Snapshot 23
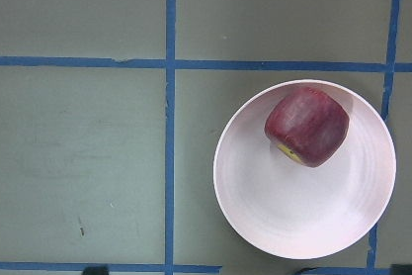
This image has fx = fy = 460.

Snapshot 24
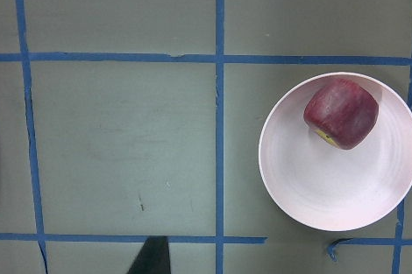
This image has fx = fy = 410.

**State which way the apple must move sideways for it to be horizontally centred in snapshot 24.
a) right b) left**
b

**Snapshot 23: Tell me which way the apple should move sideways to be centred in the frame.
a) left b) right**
a

